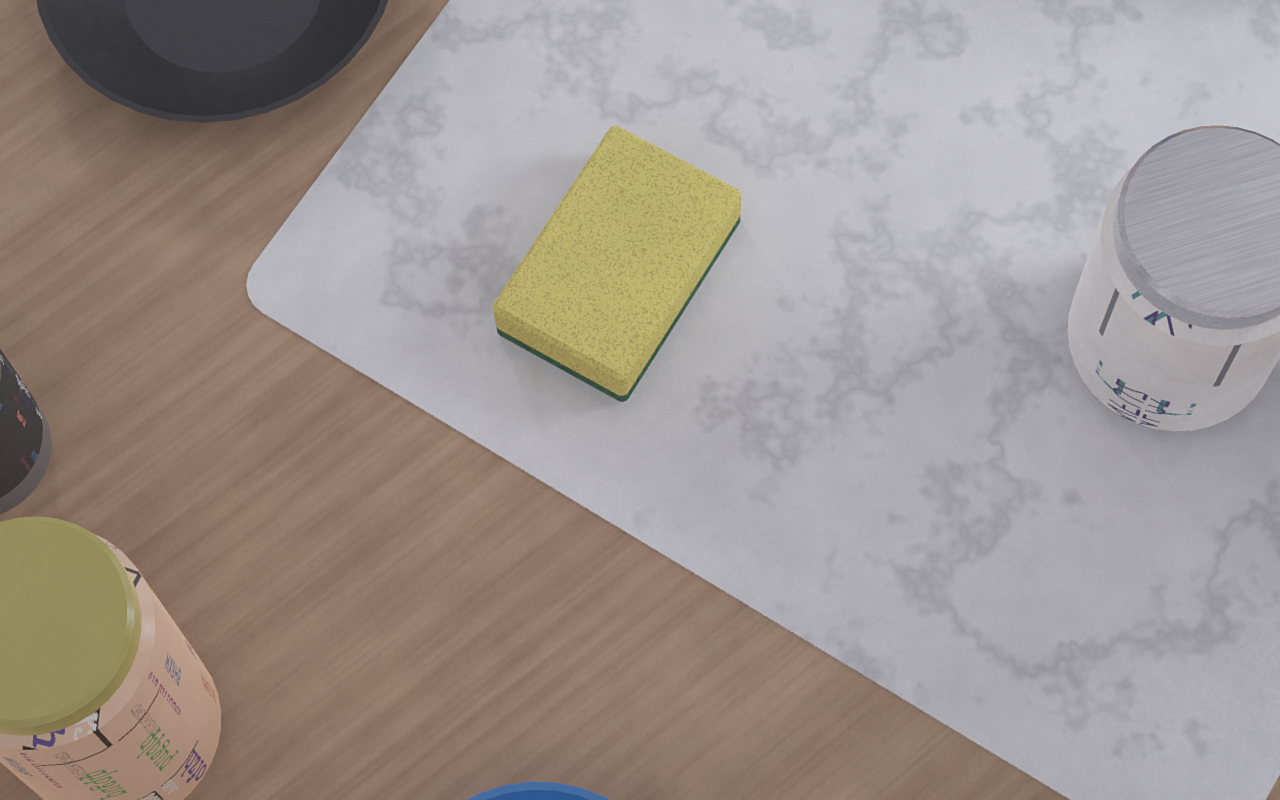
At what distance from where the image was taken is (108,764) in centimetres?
87.3

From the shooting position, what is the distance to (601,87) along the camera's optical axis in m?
1.06

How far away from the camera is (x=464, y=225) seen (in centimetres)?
104.0

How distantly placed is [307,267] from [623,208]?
130 mm

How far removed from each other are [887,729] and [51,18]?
43.9 cm

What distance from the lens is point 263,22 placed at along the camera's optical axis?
1.07 m

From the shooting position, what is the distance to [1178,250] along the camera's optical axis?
0.91 meters

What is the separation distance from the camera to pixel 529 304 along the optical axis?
1.00 m

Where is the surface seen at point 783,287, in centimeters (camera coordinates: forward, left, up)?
(102.8, -5.7, 4.5)

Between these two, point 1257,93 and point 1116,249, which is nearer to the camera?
point 1116,249

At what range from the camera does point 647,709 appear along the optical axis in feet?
3.18

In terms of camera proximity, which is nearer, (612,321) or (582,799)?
(582,799)

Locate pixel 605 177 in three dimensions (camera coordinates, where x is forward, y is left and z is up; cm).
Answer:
(101.7, 1.4, 8.7)

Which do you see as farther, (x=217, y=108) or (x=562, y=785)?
(x=217, y=108)

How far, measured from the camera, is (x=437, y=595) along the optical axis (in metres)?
0.99

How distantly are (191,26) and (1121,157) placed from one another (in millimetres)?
383

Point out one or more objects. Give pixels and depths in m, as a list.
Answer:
- sponge (618, 263): 1.004 m

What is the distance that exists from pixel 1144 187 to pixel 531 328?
0.24m
